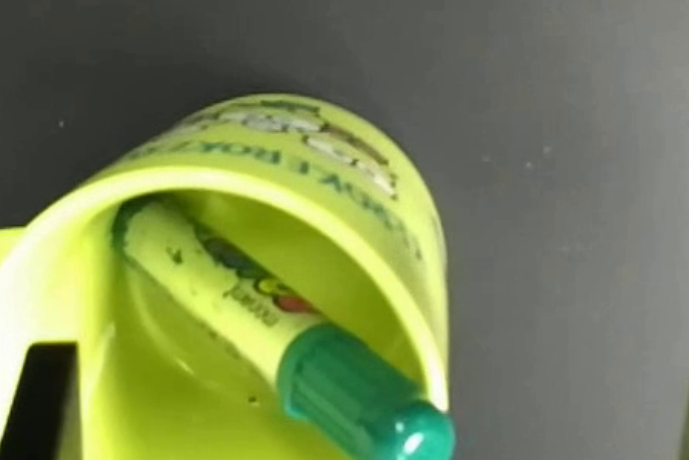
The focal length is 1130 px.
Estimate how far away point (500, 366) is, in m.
0.284
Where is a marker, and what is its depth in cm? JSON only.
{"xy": [348, 393], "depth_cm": 18.7}
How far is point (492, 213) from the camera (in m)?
0.274
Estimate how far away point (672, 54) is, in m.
0.255
